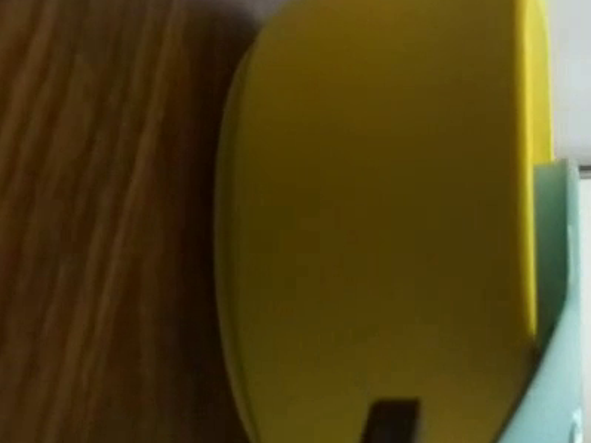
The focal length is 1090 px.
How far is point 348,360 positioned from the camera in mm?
205

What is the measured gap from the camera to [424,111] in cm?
19.7

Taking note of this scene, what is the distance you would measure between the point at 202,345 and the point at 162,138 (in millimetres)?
43

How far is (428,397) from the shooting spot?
195mm

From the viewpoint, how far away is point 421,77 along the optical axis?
0.656 ft

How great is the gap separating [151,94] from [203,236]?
1.33 inches

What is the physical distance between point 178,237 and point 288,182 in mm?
23

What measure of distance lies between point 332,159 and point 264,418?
5.6 centimetres

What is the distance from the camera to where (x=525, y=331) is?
18.0 cm

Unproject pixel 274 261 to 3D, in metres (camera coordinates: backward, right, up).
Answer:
(-0.214, -0.003, -0.008)

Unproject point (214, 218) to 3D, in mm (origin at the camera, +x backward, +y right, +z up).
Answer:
(-231, -16, 0)

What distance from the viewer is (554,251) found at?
19.8 centimetres

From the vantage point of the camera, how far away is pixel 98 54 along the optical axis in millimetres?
184

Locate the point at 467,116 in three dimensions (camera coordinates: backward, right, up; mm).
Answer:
(-190, 30, 19)

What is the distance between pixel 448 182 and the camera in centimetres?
19.0

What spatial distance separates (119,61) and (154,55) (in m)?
0.017

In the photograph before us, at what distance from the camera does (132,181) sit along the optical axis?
19.4 centimetres
